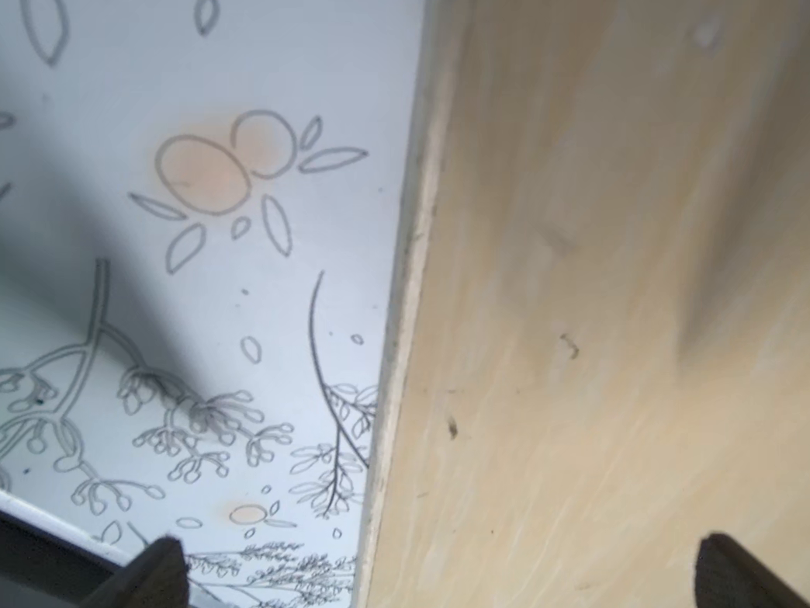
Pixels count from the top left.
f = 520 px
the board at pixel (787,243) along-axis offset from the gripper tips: 3 centimetres
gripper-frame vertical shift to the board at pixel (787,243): up by 4 centimetres
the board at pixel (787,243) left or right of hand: right
